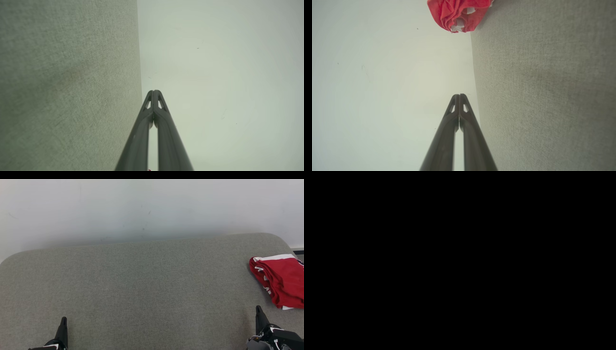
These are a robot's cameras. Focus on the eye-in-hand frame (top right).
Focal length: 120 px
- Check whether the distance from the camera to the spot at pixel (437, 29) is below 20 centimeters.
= no
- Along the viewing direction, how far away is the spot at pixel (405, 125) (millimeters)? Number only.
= 642
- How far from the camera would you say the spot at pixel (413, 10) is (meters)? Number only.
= 0.48
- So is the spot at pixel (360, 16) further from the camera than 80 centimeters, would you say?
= no
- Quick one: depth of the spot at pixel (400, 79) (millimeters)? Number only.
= 564
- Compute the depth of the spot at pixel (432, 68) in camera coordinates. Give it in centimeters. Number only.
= 57
